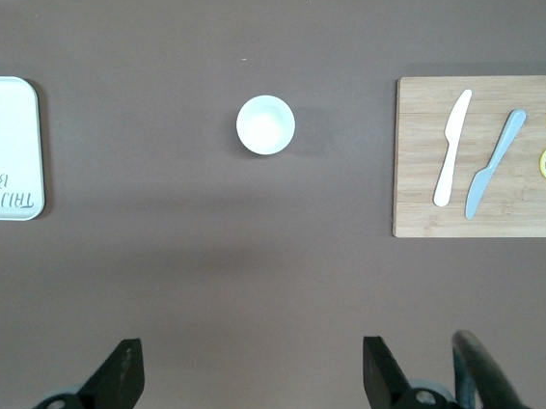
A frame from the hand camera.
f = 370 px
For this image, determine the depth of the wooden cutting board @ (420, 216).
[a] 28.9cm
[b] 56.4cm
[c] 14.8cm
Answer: [b] 56.4cm
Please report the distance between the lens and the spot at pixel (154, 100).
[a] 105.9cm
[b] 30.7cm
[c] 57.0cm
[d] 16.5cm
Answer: [c] 57.0cm
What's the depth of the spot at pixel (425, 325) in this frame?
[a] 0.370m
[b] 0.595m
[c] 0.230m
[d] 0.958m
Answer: [b] 0.595m
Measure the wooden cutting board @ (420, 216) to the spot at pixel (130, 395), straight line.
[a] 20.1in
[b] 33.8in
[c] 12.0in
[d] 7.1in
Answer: [a] 20.1in
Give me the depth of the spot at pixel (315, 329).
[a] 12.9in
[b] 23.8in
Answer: [b] 23.8in
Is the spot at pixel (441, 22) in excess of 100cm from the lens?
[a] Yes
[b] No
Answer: [b] No
